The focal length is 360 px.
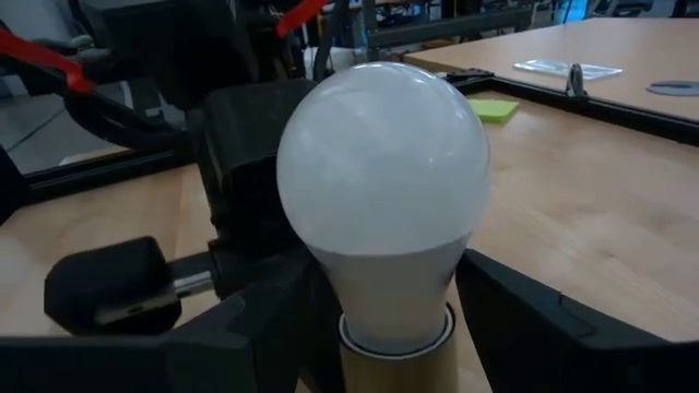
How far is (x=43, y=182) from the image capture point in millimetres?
457

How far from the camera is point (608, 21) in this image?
106.3 centimetres

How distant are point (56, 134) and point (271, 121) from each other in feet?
13.77

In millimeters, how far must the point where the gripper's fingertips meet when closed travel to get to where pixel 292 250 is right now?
74

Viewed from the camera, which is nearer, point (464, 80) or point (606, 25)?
point (464, 80)

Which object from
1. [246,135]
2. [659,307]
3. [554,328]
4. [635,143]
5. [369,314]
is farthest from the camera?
[635,143]

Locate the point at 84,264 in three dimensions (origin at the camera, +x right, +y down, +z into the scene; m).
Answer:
(-0.106, 0.026, 0.140)

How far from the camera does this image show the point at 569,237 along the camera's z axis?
10.51 inches

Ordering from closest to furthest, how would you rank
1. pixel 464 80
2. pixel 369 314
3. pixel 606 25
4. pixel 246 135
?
1. pixel 369 314
2. pixel 246 135
3. pixel 464 80
4. pixel 606 25

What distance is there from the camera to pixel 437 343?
0.354 ft

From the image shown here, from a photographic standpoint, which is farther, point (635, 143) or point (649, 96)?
point (649, 96)

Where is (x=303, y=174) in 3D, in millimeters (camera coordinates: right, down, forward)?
(-10, -5, 77)

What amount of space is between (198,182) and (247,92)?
33.4 cm

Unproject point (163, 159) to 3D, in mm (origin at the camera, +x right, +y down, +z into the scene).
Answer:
(-257, -53, 483)

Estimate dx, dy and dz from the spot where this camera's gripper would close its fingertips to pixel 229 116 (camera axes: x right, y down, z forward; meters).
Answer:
(-0.058, -0.051, 0.029)

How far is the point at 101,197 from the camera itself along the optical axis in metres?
0.45

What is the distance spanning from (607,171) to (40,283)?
0.53 meters

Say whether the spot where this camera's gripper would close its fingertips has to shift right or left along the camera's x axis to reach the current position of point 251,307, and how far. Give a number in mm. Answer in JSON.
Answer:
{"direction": "left", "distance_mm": 30}

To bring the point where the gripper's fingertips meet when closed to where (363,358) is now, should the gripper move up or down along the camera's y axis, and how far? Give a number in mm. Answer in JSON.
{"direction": "down", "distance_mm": 29}

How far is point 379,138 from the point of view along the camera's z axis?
0.07m

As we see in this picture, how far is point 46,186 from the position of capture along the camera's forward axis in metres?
0.45

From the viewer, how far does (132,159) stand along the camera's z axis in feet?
1.60

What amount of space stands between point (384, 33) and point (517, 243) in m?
2.18

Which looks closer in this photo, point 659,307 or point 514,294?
point 514,294

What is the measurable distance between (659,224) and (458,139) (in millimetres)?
286

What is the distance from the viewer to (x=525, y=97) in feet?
1.80
